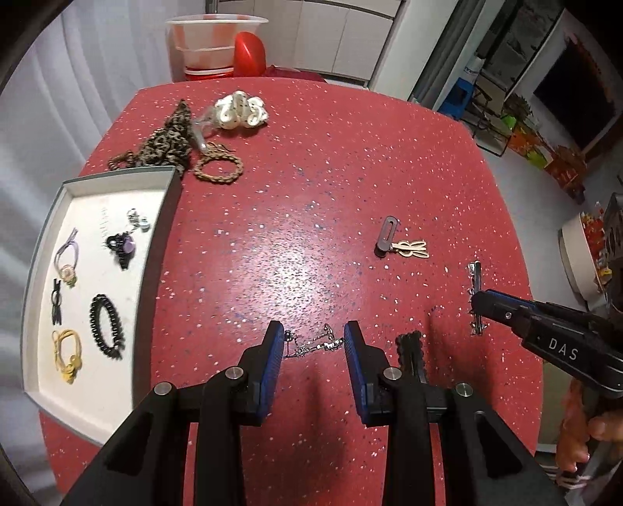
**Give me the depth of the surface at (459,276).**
The depth is 263 millimetres.

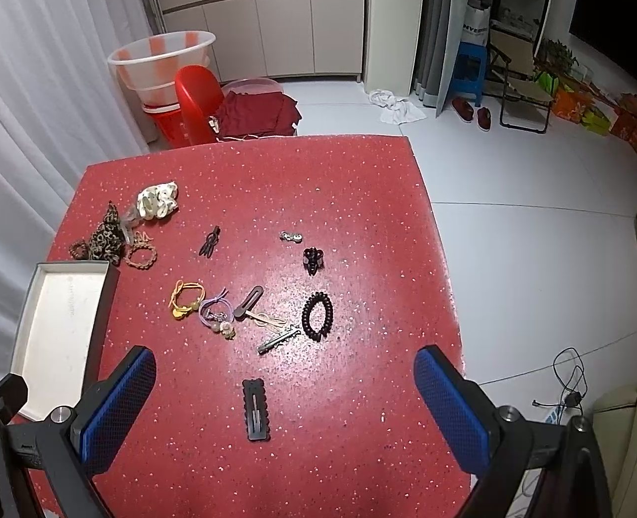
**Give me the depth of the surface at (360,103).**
The depth is 1598 millimetres.

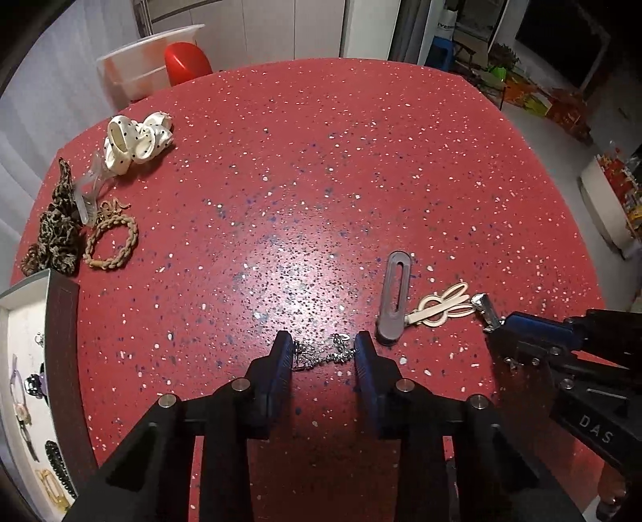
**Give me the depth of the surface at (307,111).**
The depth is 202 millimetres.

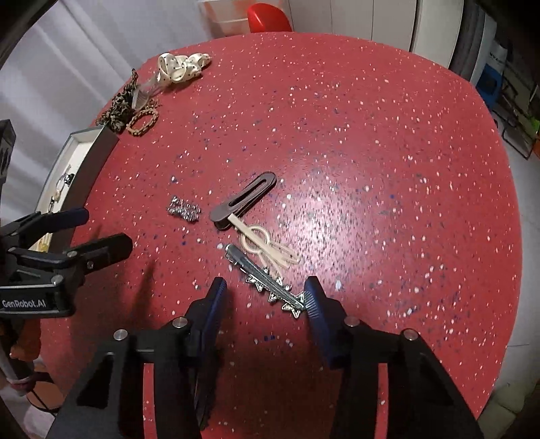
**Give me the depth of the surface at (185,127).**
The depth is 197 millimetres.

